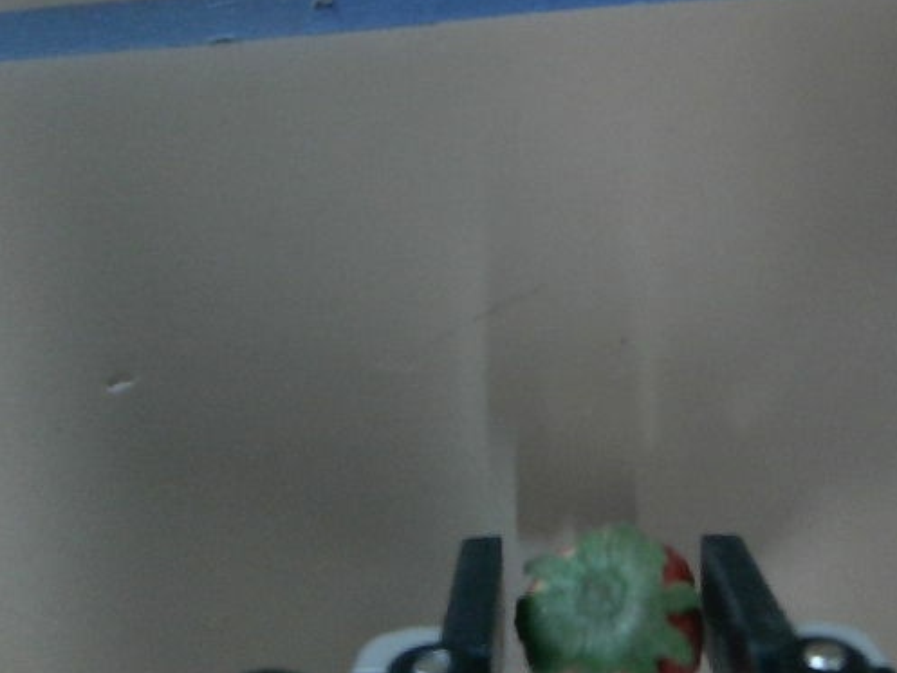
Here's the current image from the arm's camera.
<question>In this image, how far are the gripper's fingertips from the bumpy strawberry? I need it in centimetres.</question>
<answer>2.0 centimetres in a straight line.</answer>
